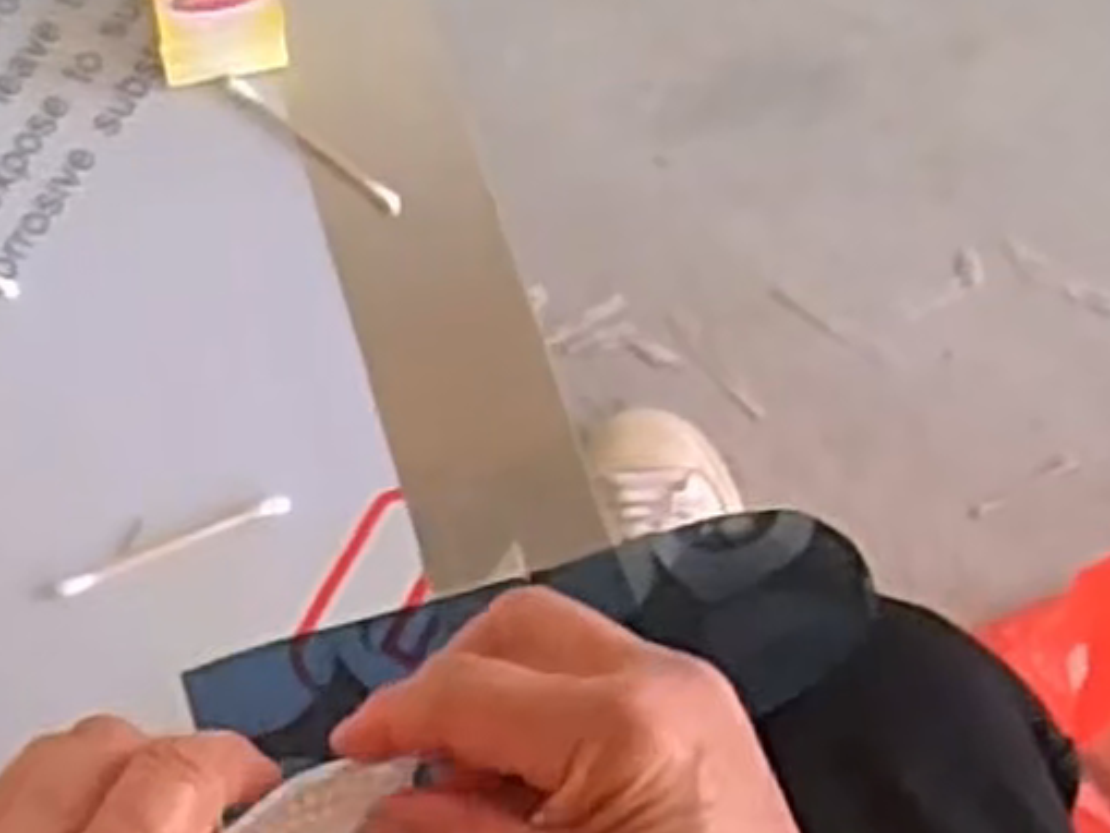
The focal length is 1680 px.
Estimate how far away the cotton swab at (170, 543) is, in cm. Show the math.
Endpoints: (50, 595), (291, 499)
Physical span ≈ 7.7 cm
Apparent span = sqrt((291 - 50)^2 + (595 - 499)^2) = 259 px
Depth = focal length * physical span / apparent span = 1680 * 7.7 / 259 = 49.9 cm
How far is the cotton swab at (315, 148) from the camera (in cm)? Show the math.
Endpoints: (224, 77), (401, 213)
Physical span ≈ 7.3 cm
Apparent span = sqrt((401 - 224)^2 + (213 - 77)^2) = 223 px
Depth = focal length * physical span / apparent span = 1680 * 7.3 / 223 = 55.0 cm
